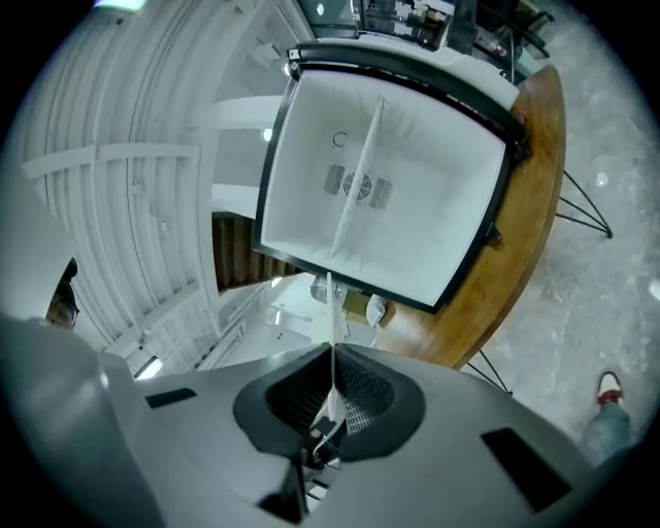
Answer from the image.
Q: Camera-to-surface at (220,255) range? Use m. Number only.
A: 2.64
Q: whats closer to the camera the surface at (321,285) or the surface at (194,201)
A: surface at (194,201)
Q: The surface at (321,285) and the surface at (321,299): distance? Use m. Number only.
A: 0.36
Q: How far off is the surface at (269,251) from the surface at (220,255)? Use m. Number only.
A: 2.96
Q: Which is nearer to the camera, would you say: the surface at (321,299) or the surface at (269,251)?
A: surface at (269,251)
